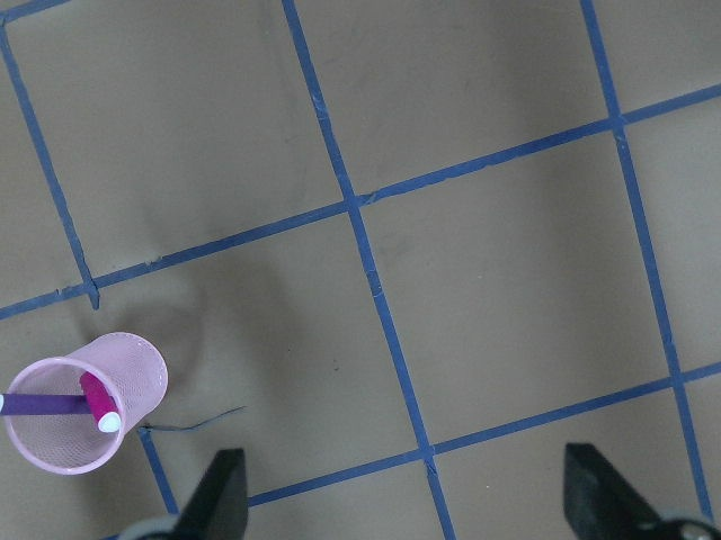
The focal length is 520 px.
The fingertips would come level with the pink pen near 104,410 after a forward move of 22.8 cm.
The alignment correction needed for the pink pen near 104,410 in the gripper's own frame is 20.8 cm left and 7.4 cm down.
